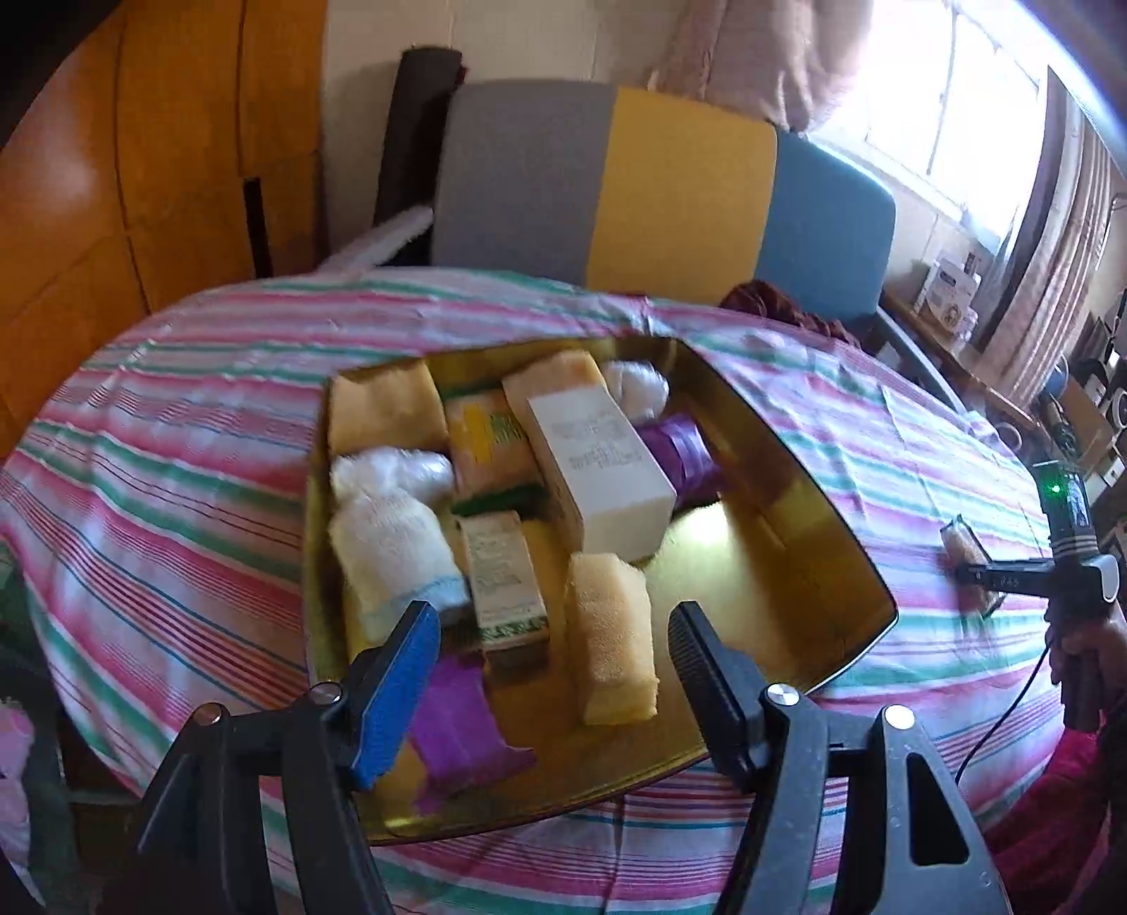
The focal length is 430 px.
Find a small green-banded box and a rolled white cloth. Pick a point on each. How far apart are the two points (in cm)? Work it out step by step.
Small green-banded box: at (504, 578), depth ~ 20.0 cm
Rolled white cloth: at (391, 543), depth ~ 19.2 cm
Offset across the image ~ 5.5 cm
Depth offset = 20.0 - 19.2 = 0.8 cm
Total distance = sqrt(offset across the image**2 + depth offset**2) = sqrt(5.5**2 + 0.8**2) = 5.6 cm
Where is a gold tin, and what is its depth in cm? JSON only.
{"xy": [811, 507], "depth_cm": 23.6}
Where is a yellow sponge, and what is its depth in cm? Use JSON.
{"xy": [612, 634], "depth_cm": 14.5}
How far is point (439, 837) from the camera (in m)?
0.105
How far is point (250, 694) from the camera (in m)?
0.168
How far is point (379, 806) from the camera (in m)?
0.146
